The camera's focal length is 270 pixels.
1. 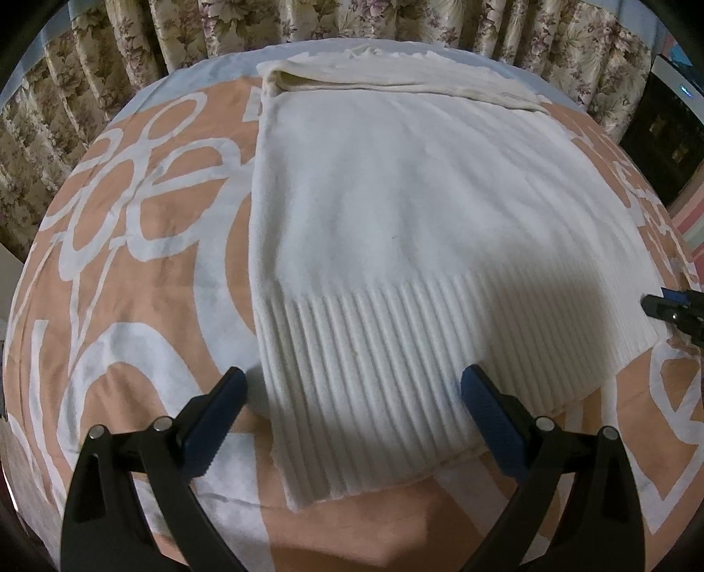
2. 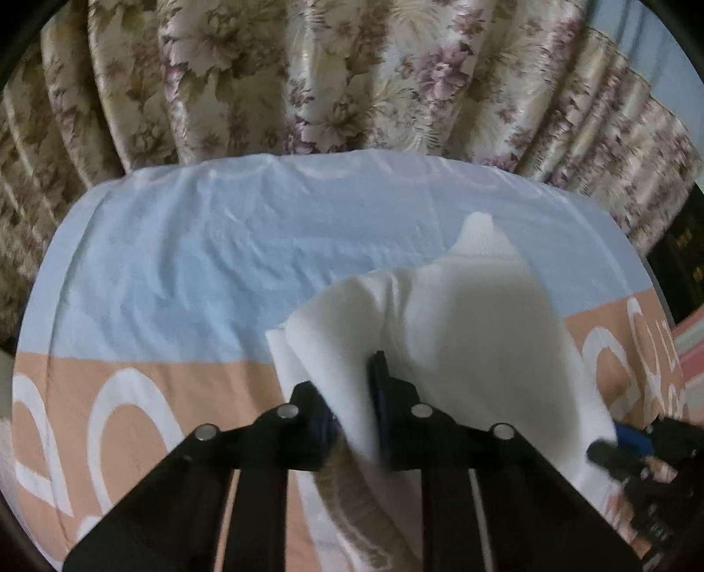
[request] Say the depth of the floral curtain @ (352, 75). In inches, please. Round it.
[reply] 15 in
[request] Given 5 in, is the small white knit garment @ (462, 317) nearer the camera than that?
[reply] no
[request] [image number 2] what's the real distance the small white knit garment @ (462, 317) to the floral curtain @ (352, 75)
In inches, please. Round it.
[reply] 19 in
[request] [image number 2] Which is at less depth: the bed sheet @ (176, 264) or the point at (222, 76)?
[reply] the bed sheet @ (176, 264)
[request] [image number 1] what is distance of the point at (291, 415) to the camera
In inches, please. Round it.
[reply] 4 in
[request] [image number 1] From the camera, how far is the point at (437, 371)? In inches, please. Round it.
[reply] 4 in
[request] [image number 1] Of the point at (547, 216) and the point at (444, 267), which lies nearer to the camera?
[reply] the point at (444, 267)
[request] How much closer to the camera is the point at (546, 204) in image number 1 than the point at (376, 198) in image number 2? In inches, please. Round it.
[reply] 4 in
